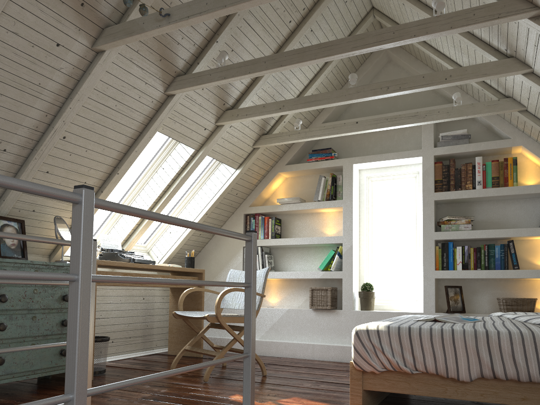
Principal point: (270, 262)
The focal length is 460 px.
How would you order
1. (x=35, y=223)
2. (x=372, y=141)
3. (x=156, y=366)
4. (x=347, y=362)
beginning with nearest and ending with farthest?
1. (x=35, y=223)
2. (x=156, y=366)
3. (x=347, y=362)
4. (x=372, y=141)

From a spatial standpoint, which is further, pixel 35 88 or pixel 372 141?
pixel 372 141

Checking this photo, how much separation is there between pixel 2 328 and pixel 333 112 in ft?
10.7

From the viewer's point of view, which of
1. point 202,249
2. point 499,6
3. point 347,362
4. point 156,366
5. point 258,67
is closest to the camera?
point 499,6

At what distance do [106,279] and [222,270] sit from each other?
3694 mm

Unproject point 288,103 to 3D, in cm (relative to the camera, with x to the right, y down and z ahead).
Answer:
(13, -113, 327)

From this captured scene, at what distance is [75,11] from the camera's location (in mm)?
2266

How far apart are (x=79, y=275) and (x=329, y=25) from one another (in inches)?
129

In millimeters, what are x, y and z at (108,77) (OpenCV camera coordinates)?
(-924, -1058, 2651)

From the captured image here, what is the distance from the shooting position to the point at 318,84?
12.9 ft

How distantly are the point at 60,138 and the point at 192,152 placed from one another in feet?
3.56

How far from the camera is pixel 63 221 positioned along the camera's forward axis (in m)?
3.09

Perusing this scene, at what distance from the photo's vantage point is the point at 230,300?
3.67 meters

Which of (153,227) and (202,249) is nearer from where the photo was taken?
(153,227)

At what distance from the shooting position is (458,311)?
12.2ft

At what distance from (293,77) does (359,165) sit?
1.00 meters

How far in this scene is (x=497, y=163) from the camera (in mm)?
3716

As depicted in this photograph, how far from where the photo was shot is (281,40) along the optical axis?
3.33m

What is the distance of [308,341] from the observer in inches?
169

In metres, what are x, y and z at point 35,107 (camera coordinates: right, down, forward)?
(-1.27, -0.84, 2.50)

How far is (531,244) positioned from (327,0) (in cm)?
244

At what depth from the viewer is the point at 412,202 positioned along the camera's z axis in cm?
431

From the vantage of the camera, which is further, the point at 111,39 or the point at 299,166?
the point at 299,166
